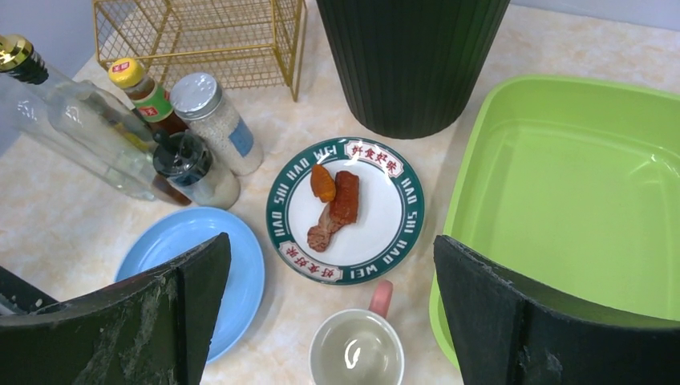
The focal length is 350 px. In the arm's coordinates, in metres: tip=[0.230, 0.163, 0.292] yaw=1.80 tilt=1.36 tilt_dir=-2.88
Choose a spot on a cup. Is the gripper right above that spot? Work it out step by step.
Cup: at (358, 349)
Where the gripper would land: (362, 311)
Gap right in the picture ≈ -0.010 m
Gap up in the picture ≈ -0.026 m
Picture right, in the arm's axes = (cos(yaw), sin(yaw)) = (cos(1.80), sin(1.80)) = (-0.227, 0.974)
Picture up, in the arm's axes = (-sin(yaw), cos(yaw)) = (-0.974, -0.227)
Move = gap right · picture right + gap up · picture up = -0.010 · (-0.227, 0.974) + (-0.026) · (-0.974, -0.227) = (0.028, -0.004) m
Goal = tip + move = (0.230, 0.163) + (0.028, -0.004) = (0.258, 0.159) m
Distance to move = √(0.028² + (-0.004)²) = 0.028 m
Lined up (within 0.02 m)? 0.028 ≥ 0.02, so no
